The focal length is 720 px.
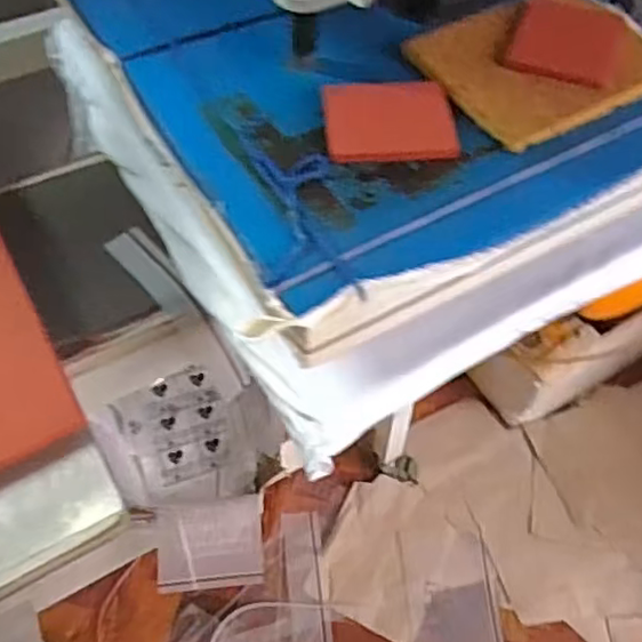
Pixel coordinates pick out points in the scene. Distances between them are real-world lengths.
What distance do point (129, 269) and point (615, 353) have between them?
1.11 m

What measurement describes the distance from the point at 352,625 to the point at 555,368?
0.62 m

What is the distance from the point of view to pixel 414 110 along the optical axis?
0.53m

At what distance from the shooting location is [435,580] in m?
1.36

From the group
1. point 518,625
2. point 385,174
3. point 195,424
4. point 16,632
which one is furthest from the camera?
point 518,625

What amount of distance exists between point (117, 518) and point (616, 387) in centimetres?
136.1

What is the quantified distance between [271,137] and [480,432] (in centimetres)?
112.9

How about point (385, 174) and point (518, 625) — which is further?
point (518, 625)

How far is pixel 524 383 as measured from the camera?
1528 millimetres

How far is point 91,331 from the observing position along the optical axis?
0.68 metres

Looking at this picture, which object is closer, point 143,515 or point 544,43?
point 544,43

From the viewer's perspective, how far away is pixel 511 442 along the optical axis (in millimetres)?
1499

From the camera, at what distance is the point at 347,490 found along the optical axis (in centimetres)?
146.7

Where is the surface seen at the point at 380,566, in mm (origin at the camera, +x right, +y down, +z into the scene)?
(115, 468, 1373)

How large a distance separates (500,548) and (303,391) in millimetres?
979

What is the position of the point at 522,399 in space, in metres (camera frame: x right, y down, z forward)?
(0.432, 0.168, 1.534)

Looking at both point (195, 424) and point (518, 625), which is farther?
point (518, 625)

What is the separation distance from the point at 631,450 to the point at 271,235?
1.25 metres

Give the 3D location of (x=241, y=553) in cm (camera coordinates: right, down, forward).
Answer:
(-11.7, 34.4, 106.6)

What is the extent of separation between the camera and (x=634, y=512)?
137.1 centimetres

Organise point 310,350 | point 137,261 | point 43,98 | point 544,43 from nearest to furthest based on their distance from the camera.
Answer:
point 310,350, point 544,43, point 137,261, point 43,98

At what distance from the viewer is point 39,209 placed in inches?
30.86

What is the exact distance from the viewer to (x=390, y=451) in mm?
1311
